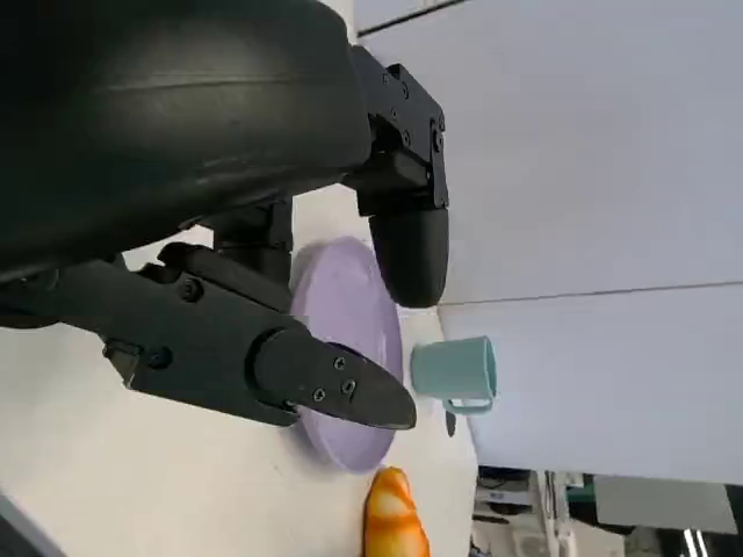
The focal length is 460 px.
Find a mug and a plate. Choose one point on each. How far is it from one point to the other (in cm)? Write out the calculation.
Mug: at (455, 368), depth ≈ 57.9 cm
Plate: at (351, 290), depth ≈ 45.5 cm
Difference across the image ≈ 16.1 cm
Depth difference = 57.9 − 45.5 = 12.4 cm
Straight-line distance = √(difference across the image² + depth difference²) = √(16.1² + 12.4²) = 20.3 cm
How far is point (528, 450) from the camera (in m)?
0.85
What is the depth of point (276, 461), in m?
0.32
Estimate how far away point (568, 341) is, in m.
0.70
